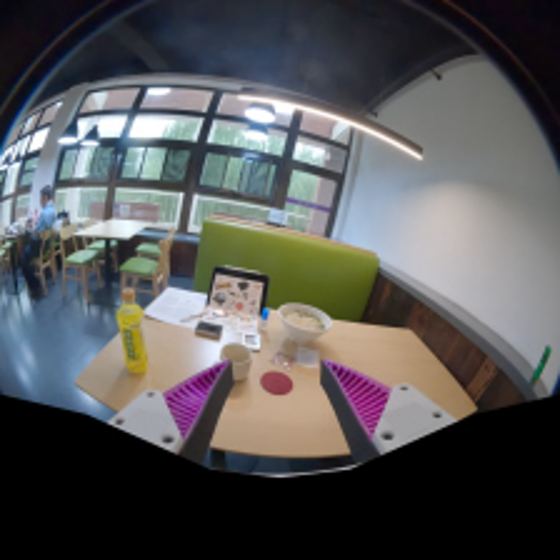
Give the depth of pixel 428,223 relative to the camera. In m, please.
1.43

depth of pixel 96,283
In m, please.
2.07

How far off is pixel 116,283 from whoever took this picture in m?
2.28

